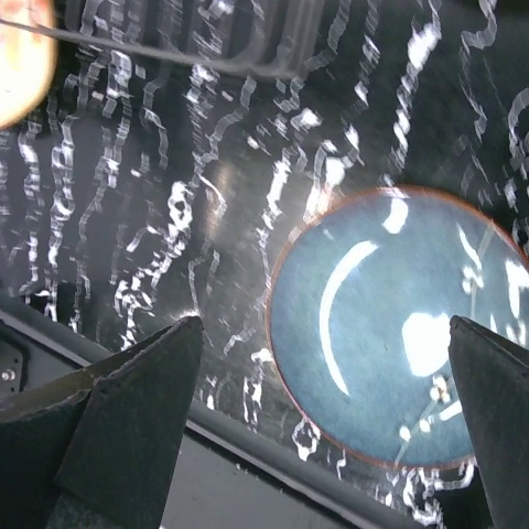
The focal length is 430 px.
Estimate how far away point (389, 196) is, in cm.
31.3
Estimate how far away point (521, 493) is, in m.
0.094
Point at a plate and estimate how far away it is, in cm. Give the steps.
Location: (371, 285)
Edges: (319, 429), (483, 216)
Apparent span = √((483 − 319)² + (429 − 216)²) = 269 px
True span ≈ 21.1 cm
Depth = focal length × true span / apparent span = 430 × 21.1 / 269 = 33.7 cm
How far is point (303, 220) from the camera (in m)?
0.367
